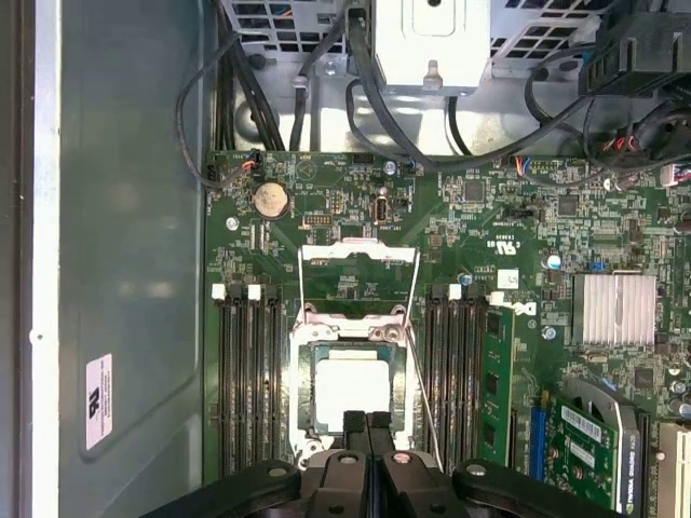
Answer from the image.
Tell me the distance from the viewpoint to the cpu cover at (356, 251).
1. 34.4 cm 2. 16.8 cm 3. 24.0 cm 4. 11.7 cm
3
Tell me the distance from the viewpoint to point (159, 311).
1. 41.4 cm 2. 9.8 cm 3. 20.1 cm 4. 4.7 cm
3
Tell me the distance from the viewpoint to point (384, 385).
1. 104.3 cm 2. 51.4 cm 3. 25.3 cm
3
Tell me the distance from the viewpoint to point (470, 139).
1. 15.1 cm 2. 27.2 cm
2
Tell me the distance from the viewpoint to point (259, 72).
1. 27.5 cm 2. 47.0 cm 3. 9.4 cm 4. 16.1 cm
1
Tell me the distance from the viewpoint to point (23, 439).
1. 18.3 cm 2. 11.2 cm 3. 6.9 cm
2
